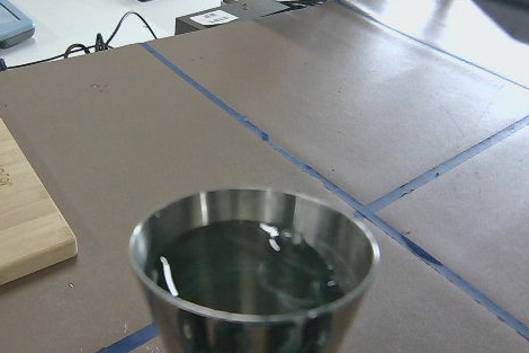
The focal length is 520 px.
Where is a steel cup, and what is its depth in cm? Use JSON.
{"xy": [253, 283], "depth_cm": 14.5}
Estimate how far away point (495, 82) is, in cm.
72.2
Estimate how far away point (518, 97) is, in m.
0.69
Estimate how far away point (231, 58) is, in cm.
71.6
